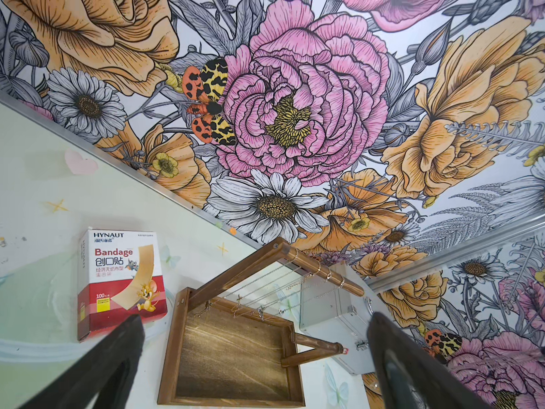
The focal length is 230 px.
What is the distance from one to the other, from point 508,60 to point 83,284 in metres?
0.752

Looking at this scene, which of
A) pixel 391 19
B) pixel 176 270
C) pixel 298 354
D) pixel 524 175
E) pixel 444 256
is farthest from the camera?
pixel 444 256

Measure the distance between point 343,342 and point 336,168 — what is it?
43.9 centimetres

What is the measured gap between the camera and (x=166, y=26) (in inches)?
13.02

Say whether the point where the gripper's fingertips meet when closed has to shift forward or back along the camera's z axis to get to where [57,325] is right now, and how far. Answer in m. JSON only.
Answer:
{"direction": "forward", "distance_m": 0.183}

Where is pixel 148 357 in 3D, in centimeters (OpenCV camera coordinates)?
(-18.8, 21.4, 34.0)

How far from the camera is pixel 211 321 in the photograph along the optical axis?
44.6cm

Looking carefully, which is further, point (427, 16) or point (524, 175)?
point (524, 175)

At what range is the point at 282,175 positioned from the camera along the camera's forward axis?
0.543m

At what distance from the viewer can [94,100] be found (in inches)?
15.41

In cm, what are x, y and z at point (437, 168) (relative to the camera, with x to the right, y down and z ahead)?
(38.7, -8.1, 56.5)

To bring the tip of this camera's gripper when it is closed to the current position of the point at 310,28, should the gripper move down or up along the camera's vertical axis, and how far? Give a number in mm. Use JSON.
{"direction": "up", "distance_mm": 304}

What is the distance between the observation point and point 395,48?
0.386 m

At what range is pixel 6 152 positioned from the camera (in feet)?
1.055

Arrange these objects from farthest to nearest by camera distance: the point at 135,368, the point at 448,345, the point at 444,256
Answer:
the point at 444,256
the point at 448,345
the point at 135,368

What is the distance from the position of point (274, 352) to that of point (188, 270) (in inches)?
10.34

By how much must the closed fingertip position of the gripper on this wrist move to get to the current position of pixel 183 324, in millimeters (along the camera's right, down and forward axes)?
(-139, 133, 270)

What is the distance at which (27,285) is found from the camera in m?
0.275

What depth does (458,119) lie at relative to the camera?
1.576 ft

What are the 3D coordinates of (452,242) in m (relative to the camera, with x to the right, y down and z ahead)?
(0.579, 0.113, 0.783)

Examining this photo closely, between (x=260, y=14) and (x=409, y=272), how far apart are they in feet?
2.906

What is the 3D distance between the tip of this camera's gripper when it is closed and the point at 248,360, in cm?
44.8

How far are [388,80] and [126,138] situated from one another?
0.512m

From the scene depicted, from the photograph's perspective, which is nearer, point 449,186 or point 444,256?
point 449,186

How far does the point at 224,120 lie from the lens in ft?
1.438

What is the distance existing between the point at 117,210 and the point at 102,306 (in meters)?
0.180

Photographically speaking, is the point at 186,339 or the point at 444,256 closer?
the point at 186,339
